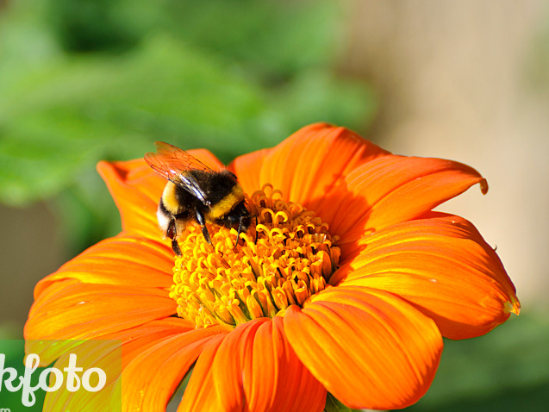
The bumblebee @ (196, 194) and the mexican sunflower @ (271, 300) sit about 1.9cm from each other.
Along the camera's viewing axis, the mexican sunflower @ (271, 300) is 13.0cm out.
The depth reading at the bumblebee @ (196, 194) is 13.1cm.
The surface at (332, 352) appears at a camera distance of 10.7cm.
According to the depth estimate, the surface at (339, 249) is 13.0cm from the camera.
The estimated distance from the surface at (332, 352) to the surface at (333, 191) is 3.3cm.
